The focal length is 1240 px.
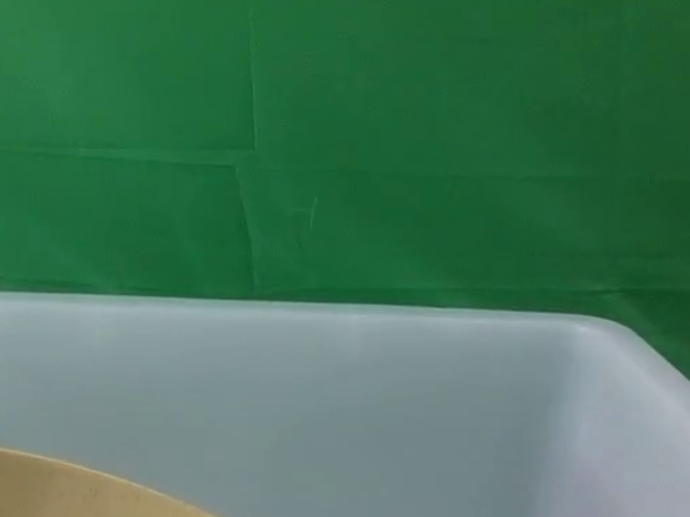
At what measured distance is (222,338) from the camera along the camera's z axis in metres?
0.629

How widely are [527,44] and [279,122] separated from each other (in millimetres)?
127

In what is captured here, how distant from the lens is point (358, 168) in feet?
2.152

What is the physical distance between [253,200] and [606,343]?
7.47 inches

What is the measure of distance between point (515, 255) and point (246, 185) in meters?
0.146

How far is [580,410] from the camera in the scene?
63.7 cm

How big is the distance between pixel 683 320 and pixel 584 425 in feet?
0.327

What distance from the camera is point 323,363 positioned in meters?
0.637

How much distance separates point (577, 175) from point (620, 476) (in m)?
0.165

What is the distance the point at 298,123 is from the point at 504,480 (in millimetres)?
214

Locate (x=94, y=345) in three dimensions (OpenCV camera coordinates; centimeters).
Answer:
(-12.6, 4.3, 62.1)

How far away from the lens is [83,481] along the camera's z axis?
0.393 metres

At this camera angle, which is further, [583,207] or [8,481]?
[583,207]

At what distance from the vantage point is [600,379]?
0.624 metres

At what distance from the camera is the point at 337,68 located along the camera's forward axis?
0.643 meters

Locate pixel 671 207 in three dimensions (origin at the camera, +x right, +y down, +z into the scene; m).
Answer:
(0.165, -0.025, 0.679)

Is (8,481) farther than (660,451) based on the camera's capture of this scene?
No

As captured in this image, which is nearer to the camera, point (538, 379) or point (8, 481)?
point (8, 481)

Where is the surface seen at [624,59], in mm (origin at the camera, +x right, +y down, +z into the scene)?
(136, -97, 658)

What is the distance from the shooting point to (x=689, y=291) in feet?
2.266

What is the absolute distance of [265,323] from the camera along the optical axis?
0.630 m
